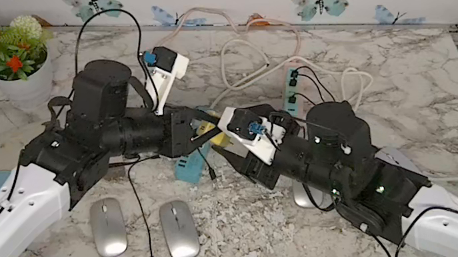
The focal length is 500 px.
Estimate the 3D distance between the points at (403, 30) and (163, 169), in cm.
69.2
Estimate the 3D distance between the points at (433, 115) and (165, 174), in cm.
58.3
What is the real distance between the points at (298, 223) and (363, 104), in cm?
32.2
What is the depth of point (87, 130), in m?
0.60
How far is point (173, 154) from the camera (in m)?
0.65
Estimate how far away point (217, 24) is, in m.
1.29
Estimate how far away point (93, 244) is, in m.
0.89
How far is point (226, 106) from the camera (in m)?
1.09
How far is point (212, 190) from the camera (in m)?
0.96
